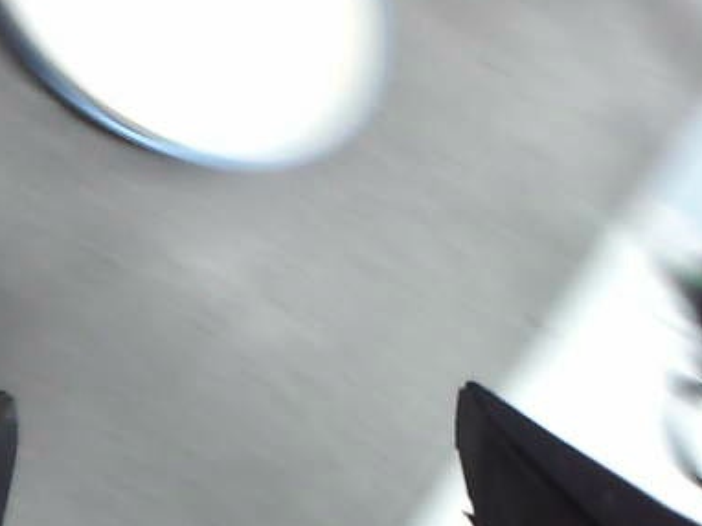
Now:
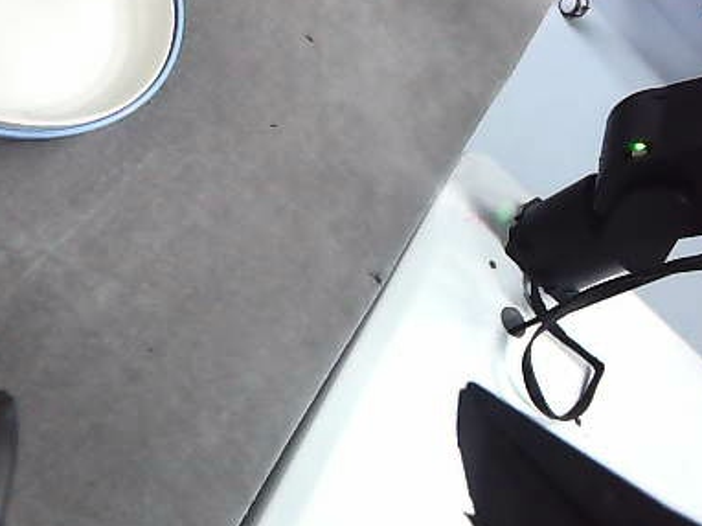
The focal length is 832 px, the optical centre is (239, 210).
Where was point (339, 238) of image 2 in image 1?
[507, 284]
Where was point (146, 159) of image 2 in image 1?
[319, 186]
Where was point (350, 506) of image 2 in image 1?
out of view
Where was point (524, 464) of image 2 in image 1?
on the gripper
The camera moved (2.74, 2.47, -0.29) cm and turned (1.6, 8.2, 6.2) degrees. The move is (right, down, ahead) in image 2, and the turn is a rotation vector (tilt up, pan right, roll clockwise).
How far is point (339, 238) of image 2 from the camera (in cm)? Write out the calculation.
Match in image 1: (507, 284)
Lens distortion: small
Without the rotation = (507, 284) rotated by (-1.6, -8.2, -6.2) degrees = (389, 282)
Disparity in x = 389 - 339 = 50 px
Pixels from centre = 389 - 239 = 150 px
Depth = (focal length * move right - pixels from centre * move ahead) / disparity = (832 * 2.74 - 150 * (-0.29)) / 50 = (2279.68 - (-43.5)) / 50 = 2323.18 / 50 = 46.5 cm
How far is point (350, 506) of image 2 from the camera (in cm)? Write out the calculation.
Match in image 1: out of view, so can't triangulate
Depth ≈ 40.2 cm
